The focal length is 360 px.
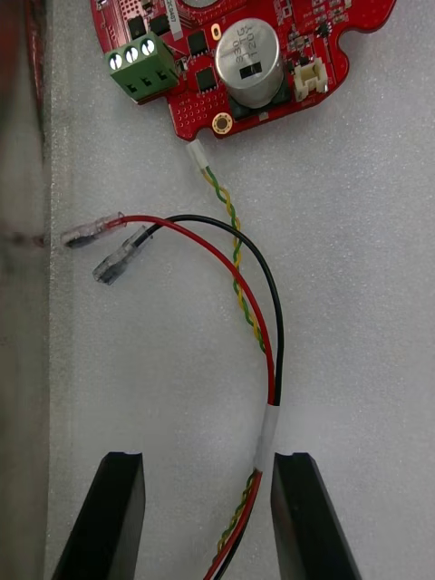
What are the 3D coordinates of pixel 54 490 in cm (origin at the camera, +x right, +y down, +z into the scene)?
(-5.8, 7.5, 13.2)

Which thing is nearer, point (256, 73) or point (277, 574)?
point (256, 73)

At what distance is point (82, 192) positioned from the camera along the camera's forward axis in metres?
0.12

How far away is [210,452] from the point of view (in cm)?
12.4

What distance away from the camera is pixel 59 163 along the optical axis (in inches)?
4.70

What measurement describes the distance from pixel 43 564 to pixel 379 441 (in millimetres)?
131

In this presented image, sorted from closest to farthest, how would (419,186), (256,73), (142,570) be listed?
(256,73) → (419,186) → (142,570)

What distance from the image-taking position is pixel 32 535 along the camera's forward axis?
0.415 feet

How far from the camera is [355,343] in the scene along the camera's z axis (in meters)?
0.12

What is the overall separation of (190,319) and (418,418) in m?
0.08

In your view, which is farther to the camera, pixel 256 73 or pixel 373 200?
pixel 373 200

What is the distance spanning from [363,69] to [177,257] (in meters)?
0.08

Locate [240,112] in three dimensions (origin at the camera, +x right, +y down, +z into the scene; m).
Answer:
(0.009, -0.051, 0.102)

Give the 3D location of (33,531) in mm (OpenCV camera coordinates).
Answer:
(-63, 87, 127)

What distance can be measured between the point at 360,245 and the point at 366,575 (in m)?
0.11

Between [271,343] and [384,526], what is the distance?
0.247ft

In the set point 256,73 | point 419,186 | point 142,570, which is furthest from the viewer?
point 142,570

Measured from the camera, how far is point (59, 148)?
0.390 feet

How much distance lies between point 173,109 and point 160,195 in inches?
1.03

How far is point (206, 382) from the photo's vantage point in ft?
0.40

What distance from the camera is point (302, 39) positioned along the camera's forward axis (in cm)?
9.6

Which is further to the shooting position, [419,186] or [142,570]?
[142,570]

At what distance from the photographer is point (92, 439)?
12.9 centimetres
